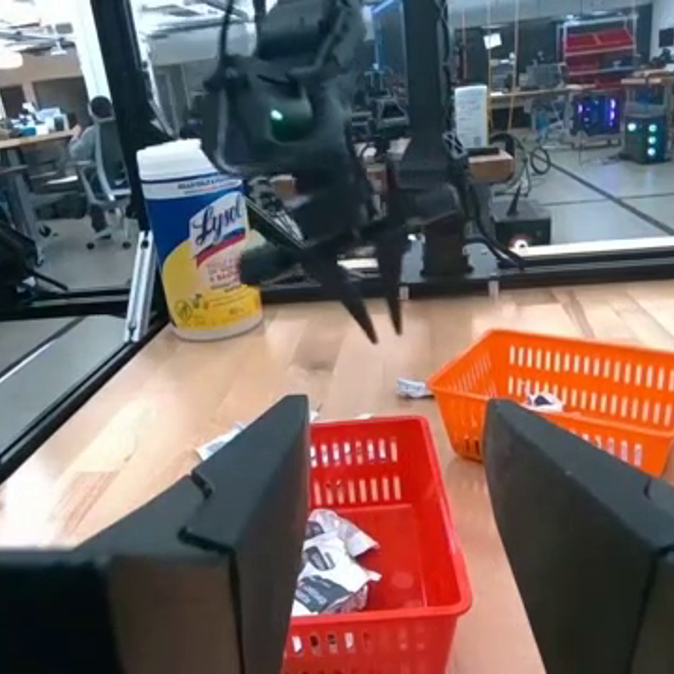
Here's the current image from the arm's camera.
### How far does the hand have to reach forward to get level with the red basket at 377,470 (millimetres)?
230 mm

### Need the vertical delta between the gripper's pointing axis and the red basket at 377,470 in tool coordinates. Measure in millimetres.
154 mm down

